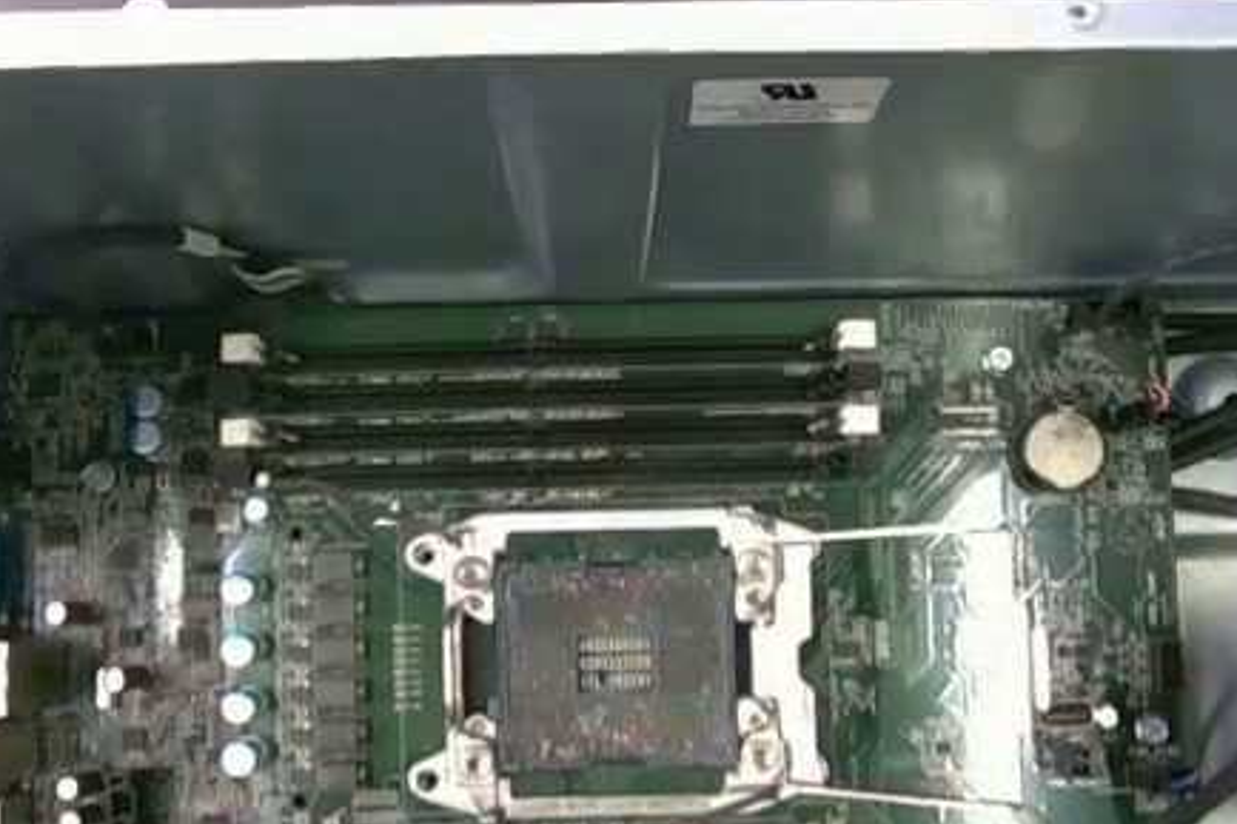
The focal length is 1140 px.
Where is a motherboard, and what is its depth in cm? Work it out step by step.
Pixel: (426, 591)
Edge pixels: (45, 715), (1179, 706)
Apparent size = sqrt((1179 - 45)^2 + (715 - 706)^2) = 1134 px
Physical size: about 28.5 cm
Depth = focal length * physical size / apparent size = 1140 * 28.5 / 1134 = 28.7 cm
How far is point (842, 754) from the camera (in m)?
0.283
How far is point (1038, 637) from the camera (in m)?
0.286
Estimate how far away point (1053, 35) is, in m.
0.139
